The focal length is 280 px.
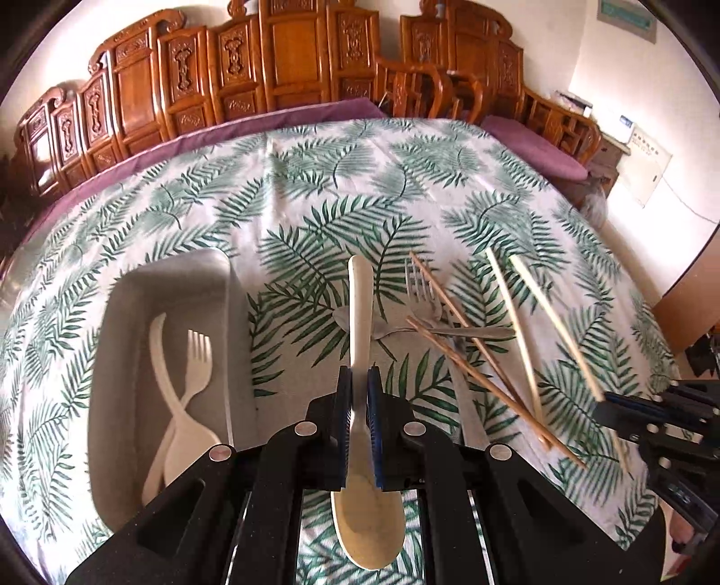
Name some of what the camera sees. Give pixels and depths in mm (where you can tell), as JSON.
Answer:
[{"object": "cream fork", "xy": [198, 360], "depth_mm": 190}, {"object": "grey tray", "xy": [234, 315], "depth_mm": 176}, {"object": "cream plastic spoon", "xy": [360, 315]}]

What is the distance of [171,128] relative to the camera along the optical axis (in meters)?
0.775

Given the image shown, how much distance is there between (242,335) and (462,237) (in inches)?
9.61

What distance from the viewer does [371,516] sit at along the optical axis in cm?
8.2

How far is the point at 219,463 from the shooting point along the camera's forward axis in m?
0.060

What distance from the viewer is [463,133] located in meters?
0.497

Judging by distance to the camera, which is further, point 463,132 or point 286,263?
point 463,132

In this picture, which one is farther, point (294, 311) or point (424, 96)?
point (424, 96)

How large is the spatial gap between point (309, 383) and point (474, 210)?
0.939ft

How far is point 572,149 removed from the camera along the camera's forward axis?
32.51 inches

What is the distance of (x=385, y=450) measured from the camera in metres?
0.072

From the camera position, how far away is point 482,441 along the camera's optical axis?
0.545ft

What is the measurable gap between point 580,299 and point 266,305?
33.8 cm

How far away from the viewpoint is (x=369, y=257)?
264 mm

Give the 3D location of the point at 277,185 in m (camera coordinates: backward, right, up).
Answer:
(-0.332, -0.108, 0.161)

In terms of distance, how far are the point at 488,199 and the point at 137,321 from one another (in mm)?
446

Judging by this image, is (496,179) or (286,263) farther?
(496,179)

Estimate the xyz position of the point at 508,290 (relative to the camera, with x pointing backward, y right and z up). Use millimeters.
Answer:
(-249, 149, 16)
